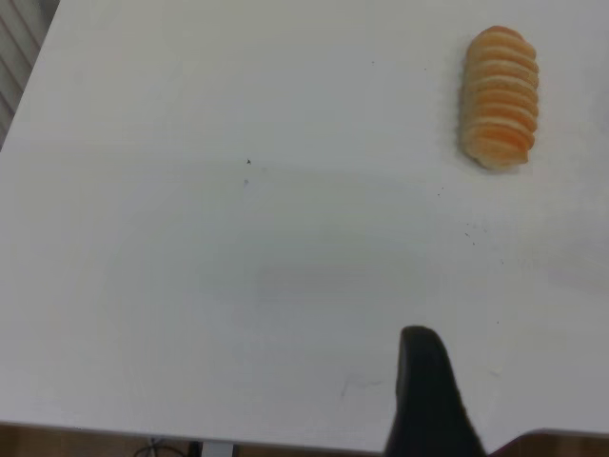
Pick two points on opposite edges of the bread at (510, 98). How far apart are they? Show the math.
Physical span ≈ 6.2 cm
Endpoints: (463, 95), (537, 100)
Span in the image = √((537 - 463)² + (100 - 95)²) = 74 px
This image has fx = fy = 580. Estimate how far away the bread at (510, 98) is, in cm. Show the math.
Distance = focal length × physical span / span in the image = 580 × 6.2 / 74 = 48.6 cm
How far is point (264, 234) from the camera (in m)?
0.470
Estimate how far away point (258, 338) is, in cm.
43.2
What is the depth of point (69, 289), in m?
0.445
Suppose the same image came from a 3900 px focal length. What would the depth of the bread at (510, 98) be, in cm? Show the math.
Distance = focal length × physical span / span in the image = 3900 × 6.2 / 74 = 326.8 cm
